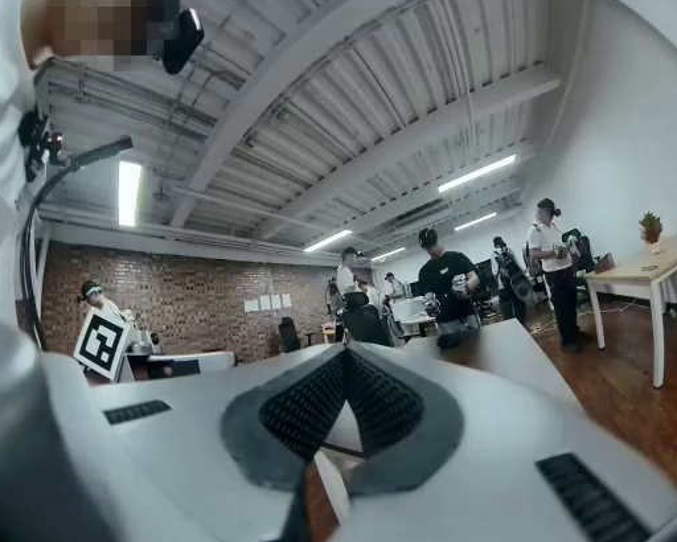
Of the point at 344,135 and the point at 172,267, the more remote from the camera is the point at 172,267.
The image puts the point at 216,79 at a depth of 3.5 ft.
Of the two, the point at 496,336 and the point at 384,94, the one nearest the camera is the point at 496,336.
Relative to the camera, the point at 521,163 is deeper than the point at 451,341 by 5.9 ft.
